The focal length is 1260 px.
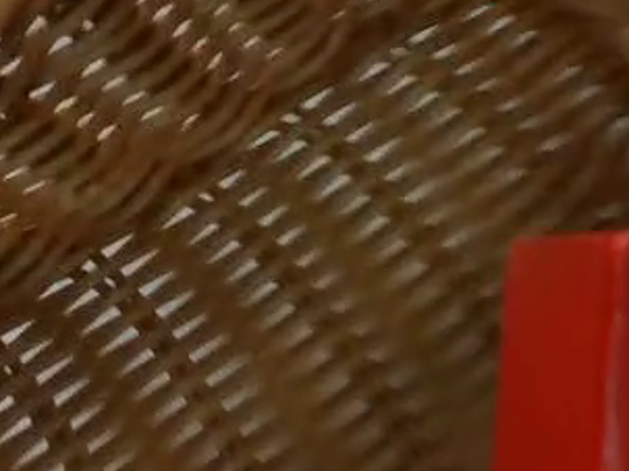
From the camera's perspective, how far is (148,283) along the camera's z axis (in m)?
0.26

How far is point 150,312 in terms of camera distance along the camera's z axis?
26.2 centimetres

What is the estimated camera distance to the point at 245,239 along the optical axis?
26.5 centimetres

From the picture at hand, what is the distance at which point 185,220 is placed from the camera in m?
0.27

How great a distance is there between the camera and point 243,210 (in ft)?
0.87

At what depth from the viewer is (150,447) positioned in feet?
0.84

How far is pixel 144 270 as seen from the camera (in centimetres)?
26.4

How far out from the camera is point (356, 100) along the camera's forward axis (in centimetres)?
26.6
